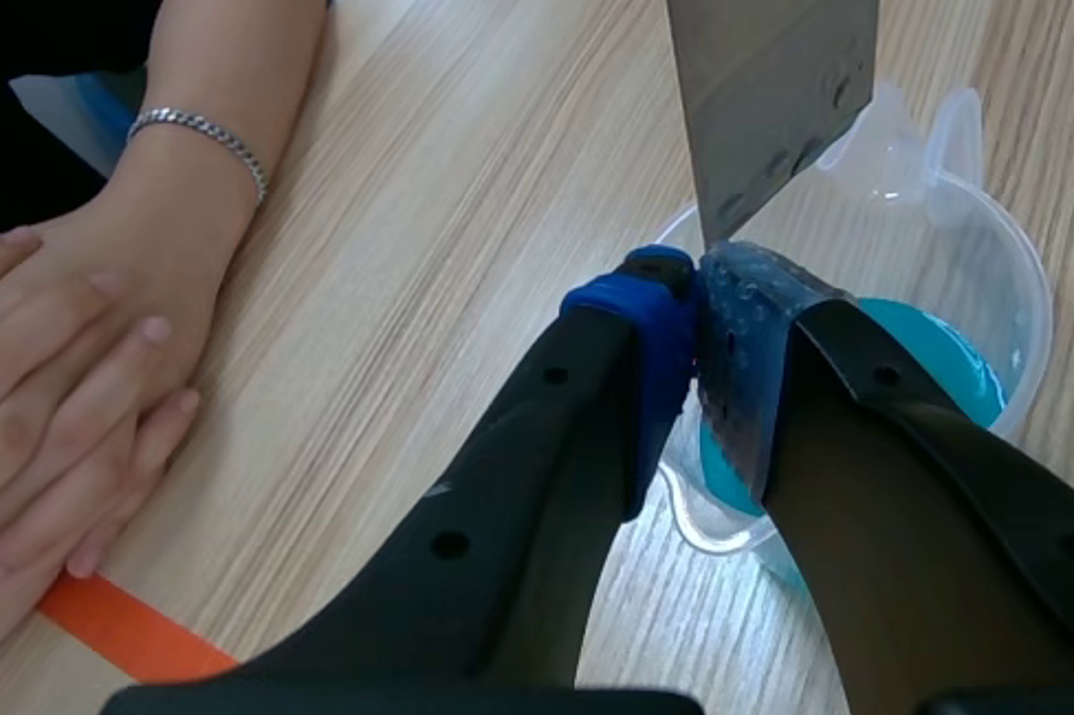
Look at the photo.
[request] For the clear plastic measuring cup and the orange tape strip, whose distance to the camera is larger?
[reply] the orange tape strip
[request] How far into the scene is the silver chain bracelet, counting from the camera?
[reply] ~40.1 centimeters
